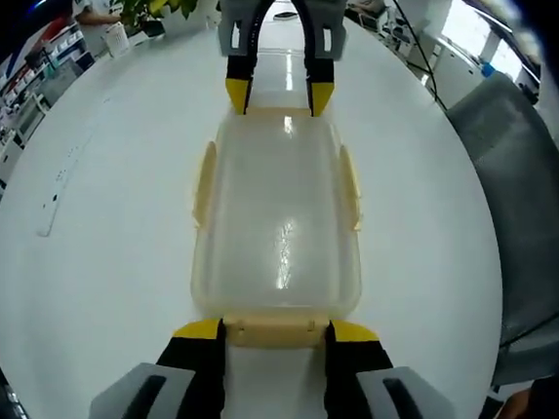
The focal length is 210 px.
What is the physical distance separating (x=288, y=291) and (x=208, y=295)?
0.052m

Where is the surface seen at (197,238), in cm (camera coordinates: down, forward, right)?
(2.0, 13.6, -5.8)

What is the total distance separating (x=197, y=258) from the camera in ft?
0.425

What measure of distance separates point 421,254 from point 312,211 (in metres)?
0.100

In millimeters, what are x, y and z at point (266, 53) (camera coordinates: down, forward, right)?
(-270, 279, -20)

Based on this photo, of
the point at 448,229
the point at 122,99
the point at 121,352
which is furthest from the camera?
the point at 122,99

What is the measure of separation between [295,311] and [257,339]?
0.029 meters

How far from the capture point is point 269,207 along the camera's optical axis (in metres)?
0.147

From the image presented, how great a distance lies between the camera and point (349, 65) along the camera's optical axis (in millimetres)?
271

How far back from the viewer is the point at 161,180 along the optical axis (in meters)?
0.159

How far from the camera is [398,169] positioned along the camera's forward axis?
174mm

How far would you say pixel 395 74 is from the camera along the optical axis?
28.2 cm

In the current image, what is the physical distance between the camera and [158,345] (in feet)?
0.336

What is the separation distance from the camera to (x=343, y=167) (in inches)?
6.47

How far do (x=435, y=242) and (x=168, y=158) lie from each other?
0.256 metres

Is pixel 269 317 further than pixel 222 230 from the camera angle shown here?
No

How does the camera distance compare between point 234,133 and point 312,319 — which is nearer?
point 312,319

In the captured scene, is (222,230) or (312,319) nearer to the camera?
(312,319)

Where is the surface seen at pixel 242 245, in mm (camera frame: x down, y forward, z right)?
(23, 134, -25)

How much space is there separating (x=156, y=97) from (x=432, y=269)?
0.376m

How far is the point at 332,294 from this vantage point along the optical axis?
0.397ft

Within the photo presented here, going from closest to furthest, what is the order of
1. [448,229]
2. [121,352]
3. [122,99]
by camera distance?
[121,352] → [448,229] → [122,99]

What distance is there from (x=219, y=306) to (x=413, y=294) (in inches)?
5.55
